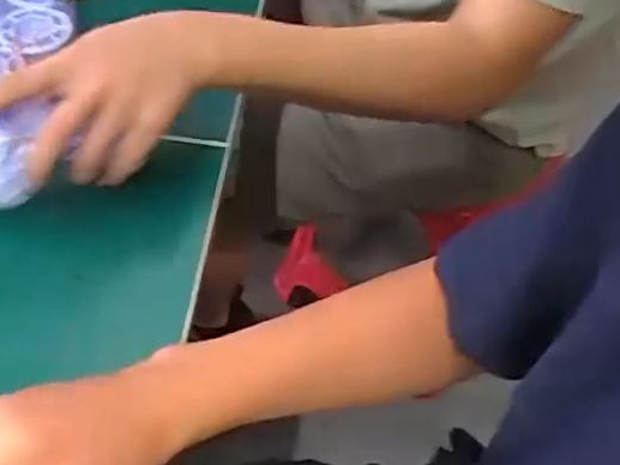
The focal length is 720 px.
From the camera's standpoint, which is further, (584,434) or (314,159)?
(314,159)

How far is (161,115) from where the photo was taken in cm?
45.7

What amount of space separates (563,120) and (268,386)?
57.8 cm

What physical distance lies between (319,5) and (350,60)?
2.121 feet

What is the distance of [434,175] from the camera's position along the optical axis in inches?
33.64

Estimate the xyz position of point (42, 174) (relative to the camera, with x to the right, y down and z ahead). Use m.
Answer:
(-0.167, -0.036, 0.436)

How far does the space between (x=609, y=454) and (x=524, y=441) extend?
5.5 centimetres

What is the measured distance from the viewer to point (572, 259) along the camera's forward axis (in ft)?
1.145

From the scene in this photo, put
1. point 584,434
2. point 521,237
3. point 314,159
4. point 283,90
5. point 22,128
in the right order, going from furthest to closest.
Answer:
1. point 314,159
2. point 283,90
3. point 22,128
4. point 521,237
5. point 584,434

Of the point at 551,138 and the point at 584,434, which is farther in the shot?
the point at 551,138

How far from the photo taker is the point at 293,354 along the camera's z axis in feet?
1.310

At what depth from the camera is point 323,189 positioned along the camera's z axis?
82.9cm

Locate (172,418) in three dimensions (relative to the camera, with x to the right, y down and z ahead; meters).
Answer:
(-0.069, 0.093, 0.358)

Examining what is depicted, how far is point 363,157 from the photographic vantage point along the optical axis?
2.627 ft

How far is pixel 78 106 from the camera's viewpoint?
1.421ft

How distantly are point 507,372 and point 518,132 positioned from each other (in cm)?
46.8

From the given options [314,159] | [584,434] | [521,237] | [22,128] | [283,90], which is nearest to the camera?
[584,434]

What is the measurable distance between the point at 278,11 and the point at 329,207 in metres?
0.581

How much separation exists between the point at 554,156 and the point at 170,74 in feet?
1.838

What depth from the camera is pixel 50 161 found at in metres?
0.435

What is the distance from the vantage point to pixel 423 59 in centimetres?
56.0

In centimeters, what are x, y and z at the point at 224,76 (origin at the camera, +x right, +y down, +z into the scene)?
(-5.9, -10.7, 48.5)

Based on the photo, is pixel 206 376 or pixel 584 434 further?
pixel 206 376
